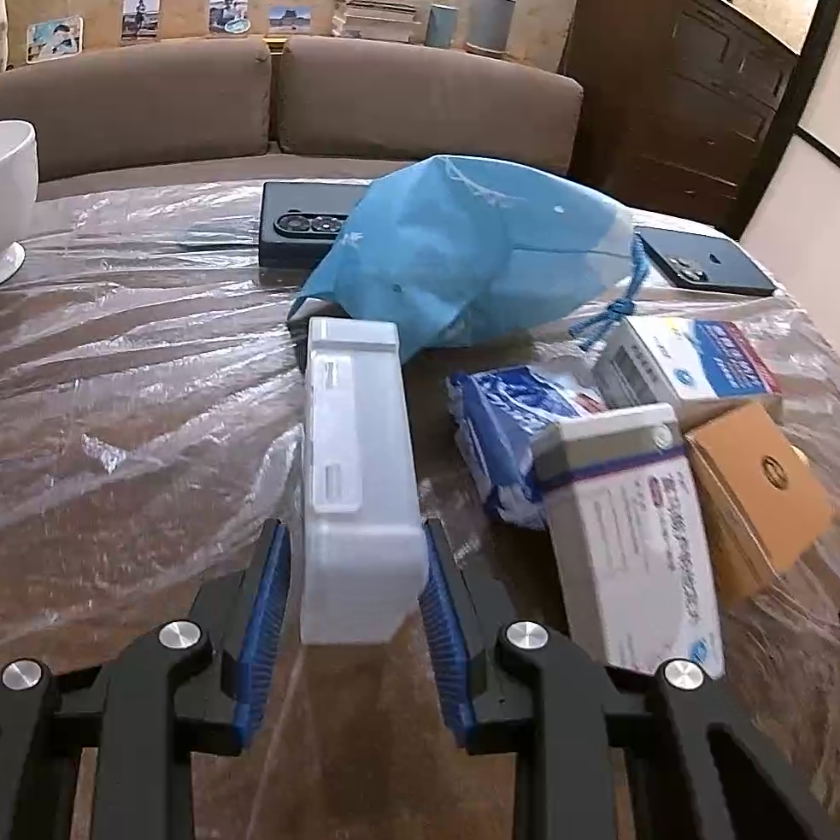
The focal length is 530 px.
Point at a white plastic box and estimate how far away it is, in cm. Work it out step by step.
Location: (361, 513)
Edges: (302, 480), (415, 481)
Apparent size = sqrt((415 - 302)^2 + (481 - 480)^2) = 113 px
Physical size ≈ 2.3 cm
Distance = focal length * physical size / apparent size = 530 * 2.3 / 113 = 10.8 cm
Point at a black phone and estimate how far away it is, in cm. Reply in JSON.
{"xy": [707, 263], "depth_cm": 33.0}
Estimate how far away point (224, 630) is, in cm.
8.1
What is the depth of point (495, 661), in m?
0.075
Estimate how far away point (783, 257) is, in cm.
76.5
